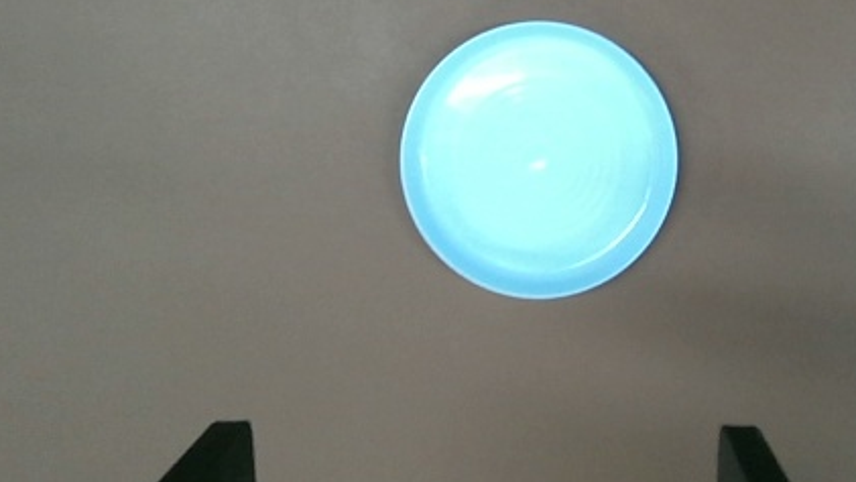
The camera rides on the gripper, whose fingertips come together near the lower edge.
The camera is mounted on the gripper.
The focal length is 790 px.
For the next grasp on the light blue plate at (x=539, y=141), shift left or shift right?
right
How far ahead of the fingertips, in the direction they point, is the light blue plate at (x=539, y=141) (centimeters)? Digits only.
38.0
